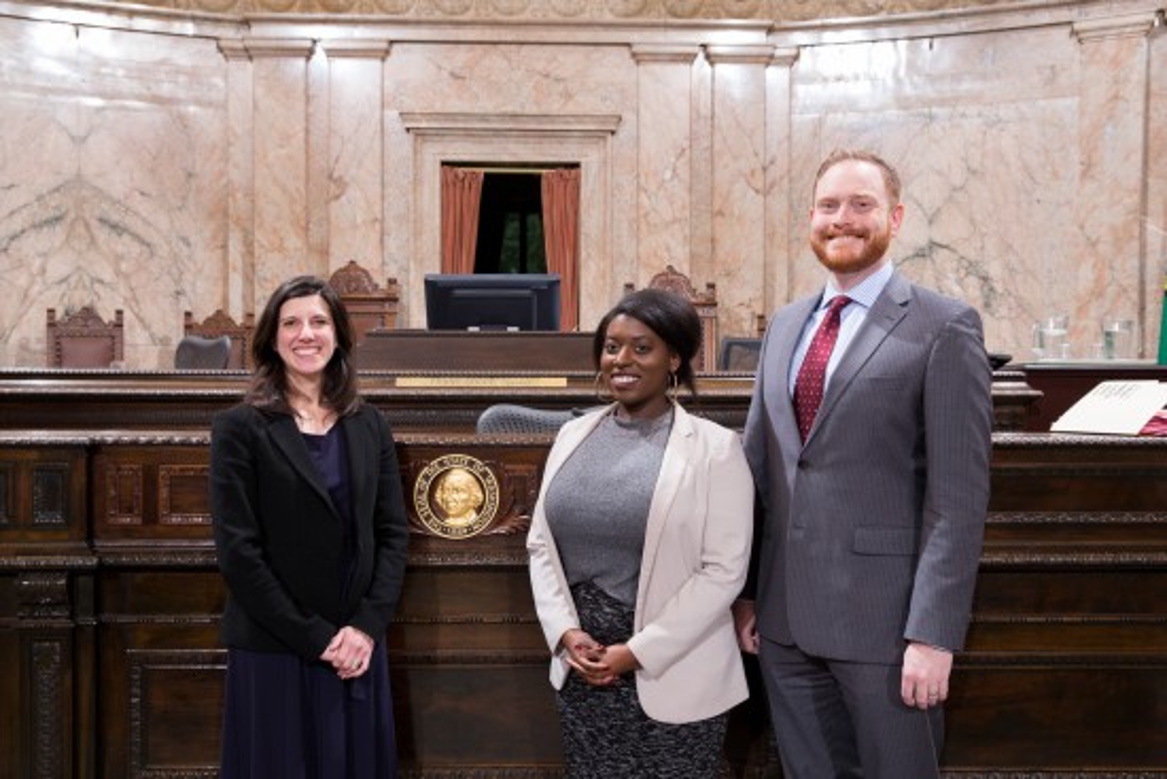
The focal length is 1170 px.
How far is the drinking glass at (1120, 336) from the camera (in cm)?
958.6
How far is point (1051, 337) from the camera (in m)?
9.719
